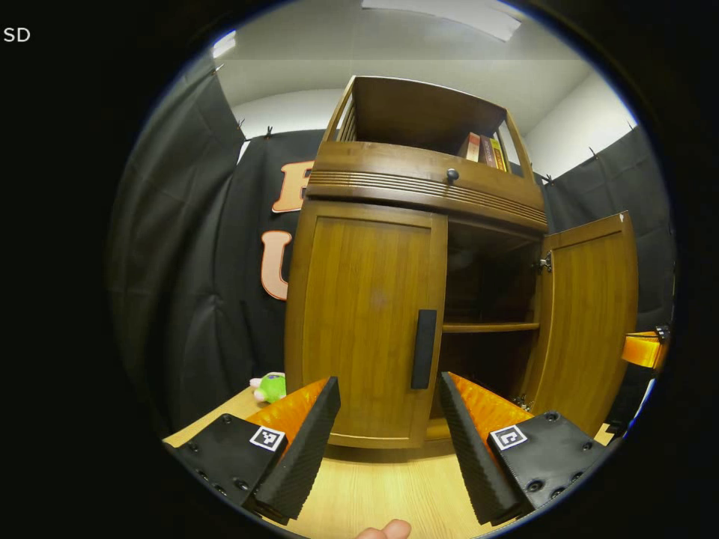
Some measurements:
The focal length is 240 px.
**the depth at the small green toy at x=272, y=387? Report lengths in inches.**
22.7

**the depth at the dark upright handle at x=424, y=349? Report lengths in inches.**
12.5

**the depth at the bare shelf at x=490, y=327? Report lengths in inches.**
15.0

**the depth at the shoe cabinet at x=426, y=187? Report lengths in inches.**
15.5

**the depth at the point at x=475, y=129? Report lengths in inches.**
26.0

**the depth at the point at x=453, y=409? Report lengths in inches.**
3.9

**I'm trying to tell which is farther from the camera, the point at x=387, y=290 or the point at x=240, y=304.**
point at x=240, y=304

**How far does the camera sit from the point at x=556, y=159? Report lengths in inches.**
53.0

